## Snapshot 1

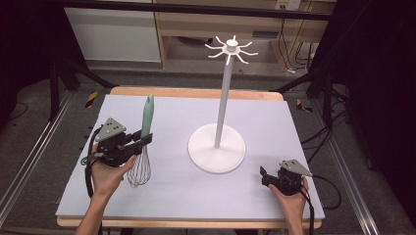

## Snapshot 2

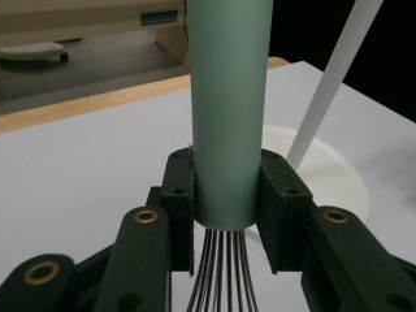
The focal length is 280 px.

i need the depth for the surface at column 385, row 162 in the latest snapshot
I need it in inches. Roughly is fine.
Around 17 inches.

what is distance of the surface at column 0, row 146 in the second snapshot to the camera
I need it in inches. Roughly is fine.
Around 14 inches.

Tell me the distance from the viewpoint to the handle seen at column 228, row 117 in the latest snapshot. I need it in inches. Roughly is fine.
Around 3 inches.

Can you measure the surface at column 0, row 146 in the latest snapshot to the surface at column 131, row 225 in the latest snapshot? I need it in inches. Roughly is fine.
Around 15 inches.

